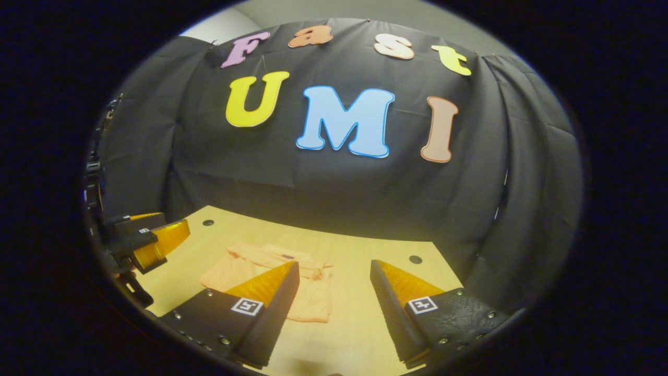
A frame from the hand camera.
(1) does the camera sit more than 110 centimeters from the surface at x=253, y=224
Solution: no
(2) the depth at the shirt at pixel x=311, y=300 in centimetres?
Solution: Approximately 29.7 centimeters.
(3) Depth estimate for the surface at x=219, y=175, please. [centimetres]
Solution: About 63.5 centimeters from the camera.
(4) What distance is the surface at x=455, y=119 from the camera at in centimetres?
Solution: I'd say 49.3 centimeters.
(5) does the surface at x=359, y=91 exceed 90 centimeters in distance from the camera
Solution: no
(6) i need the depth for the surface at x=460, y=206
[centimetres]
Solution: The depth is 55.0 centimeters.
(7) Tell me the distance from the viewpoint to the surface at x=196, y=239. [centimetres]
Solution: Roughly 40.8 centimeters.
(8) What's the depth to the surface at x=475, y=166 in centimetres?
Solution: 51.5 centimeters or so.
